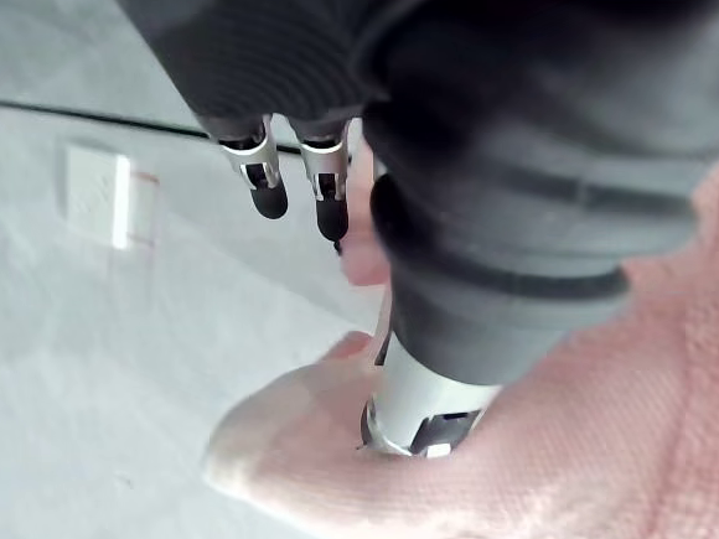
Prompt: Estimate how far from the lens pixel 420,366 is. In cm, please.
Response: Looks like 7.2 centimetres.

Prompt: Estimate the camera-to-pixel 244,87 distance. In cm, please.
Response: 8.8 centimetres, roughly.

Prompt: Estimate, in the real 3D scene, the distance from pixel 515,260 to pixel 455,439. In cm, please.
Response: Straight line: 5.2 centimetres.

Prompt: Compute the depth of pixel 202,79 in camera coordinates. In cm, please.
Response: The camera is 9.2 centimetres from pixel 202,79.

